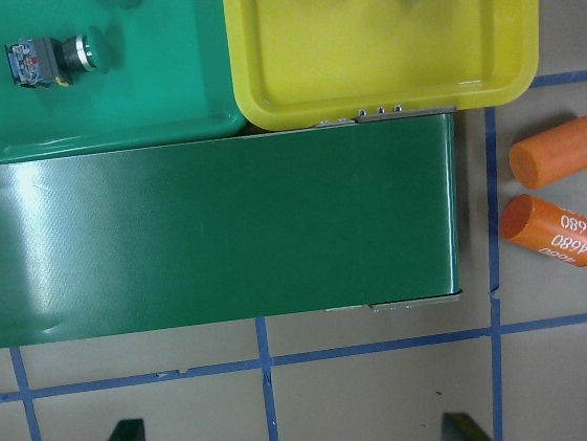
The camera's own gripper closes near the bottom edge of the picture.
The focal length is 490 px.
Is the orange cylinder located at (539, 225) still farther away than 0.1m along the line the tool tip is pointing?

Yes.

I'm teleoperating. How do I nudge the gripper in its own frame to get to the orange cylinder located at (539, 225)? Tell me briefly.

It's 0.246m right, 0.050m up and 0.290m forward.

